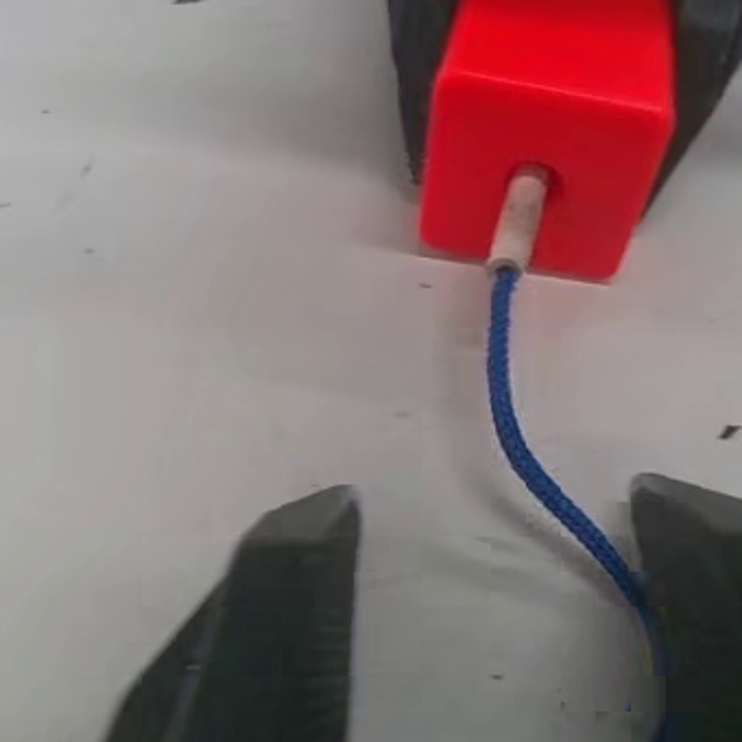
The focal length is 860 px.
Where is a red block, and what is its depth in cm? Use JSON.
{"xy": [555, 77], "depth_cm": 9.9}
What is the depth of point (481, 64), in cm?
9.9
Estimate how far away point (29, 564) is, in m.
0.095
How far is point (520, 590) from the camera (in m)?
0.097
